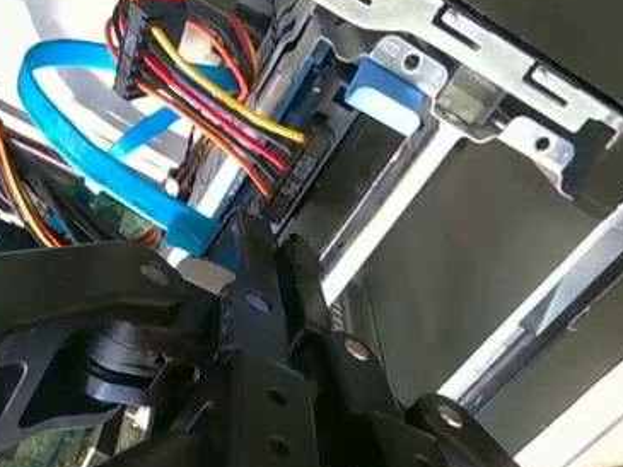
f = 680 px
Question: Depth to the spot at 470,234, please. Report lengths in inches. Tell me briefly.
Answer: From where the picture was taken, the spot at 470,234 is about 10.3 inches away.

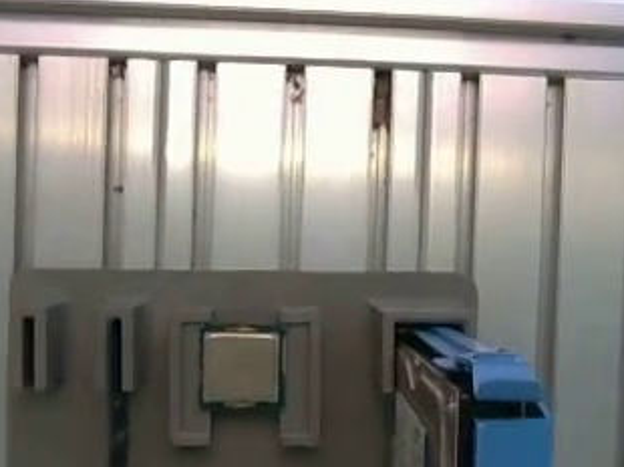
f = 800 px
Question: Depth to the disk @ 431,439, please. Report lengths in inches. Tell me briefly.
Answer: From where the picture was taken, the disk @ 431,439 is about 9.3 inches away.

